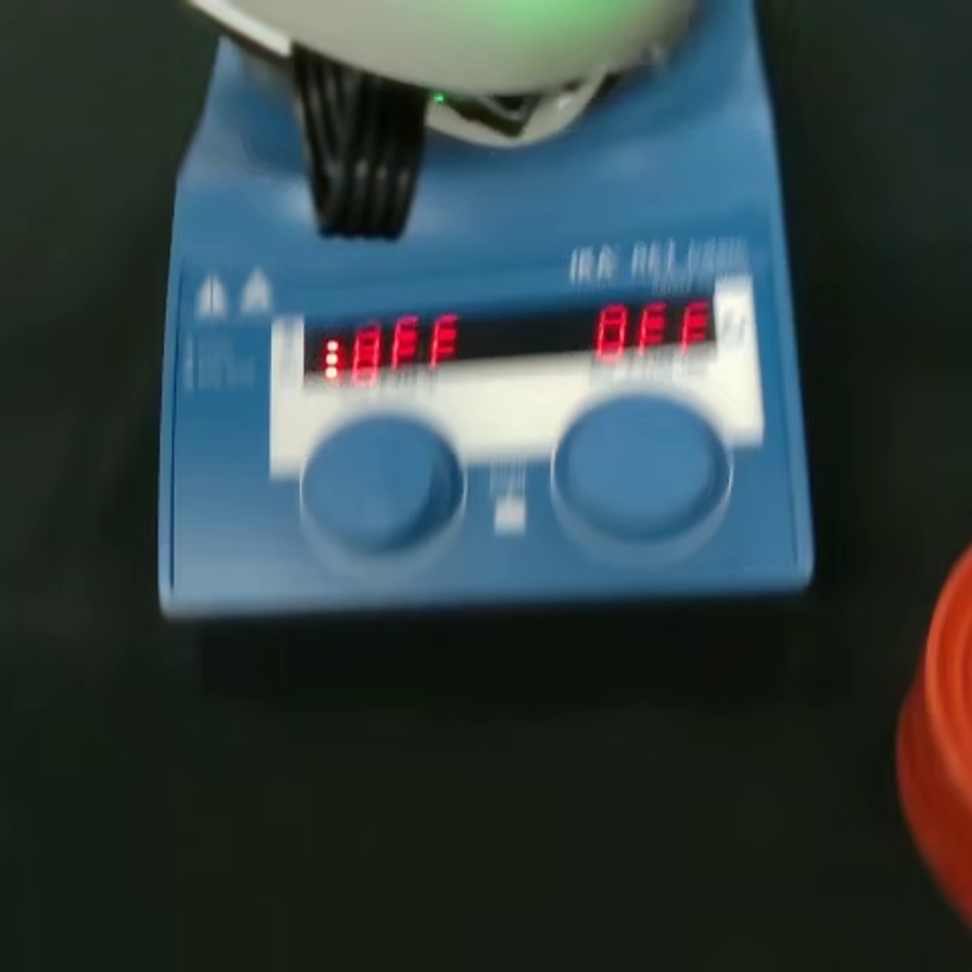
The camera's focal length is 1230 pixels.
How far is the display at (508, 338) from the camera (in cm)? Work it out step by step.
Real size ≈ 10.1 cm
Opposite edges: (307, 356), (712, 320)
Size in pixels = √((712 − 307)² + (356 − 320)²) = 407 px
Distance from the camera = focal length × real size ÷ size in pixels = 1230 × 10.1 ÷ 407 = 30.5 cm
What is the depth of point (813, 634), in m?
0.296
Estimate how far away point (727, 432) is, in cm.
28.6
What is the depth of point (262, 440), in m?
0.309
